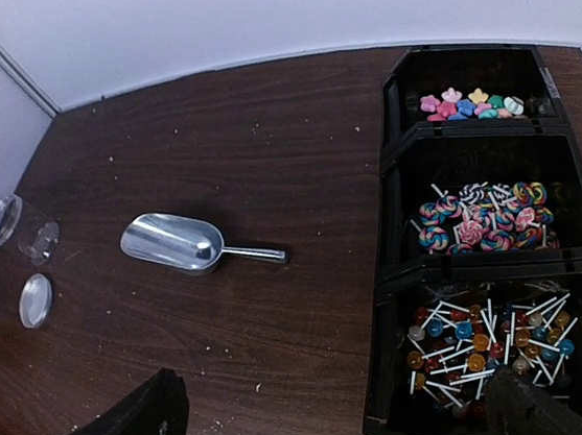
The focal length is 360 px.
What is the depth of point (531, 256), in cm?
21.5
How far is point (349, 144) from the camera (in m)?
0.400
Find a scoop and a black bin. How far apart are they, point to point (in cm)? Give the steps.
Scoop: at (185, 243), depth ≈ 33.6 cm
Black bin: at (399, 417), depth ≈ 22.5 cm
Gap across the image ≈ 22.9 cm
Depth gap = 33.6 − 22.5 = 11.1 cm
Distance = √(gap across the image² + depth gap²) = √(22.9² + 11.1²) = 25.4 cm
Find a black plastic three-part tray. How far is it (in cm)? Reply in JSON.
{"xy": [457, 153], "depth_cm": 29.5}
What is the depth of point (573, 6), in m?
0.365
